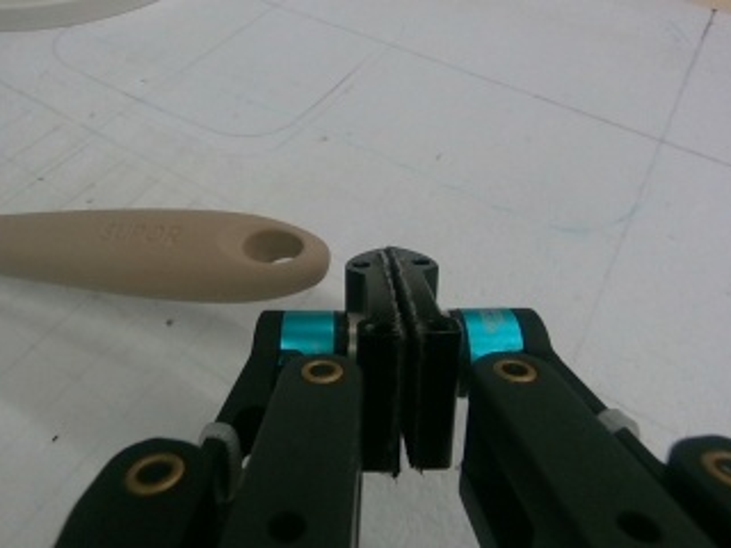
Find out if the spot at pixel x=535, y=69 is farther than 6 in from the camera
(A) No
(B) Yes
B
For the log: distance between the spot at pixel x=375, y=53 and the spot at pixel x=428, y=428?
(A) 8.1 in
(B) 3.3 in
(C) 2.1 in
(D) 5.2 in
A
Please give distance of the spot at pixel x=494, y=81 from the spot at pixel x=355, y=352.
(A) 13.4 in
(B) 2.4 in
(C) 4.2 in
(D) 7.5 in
D
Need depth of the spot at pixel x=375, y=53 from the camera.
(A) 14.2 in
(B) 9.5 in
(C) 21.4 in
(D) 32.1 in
B
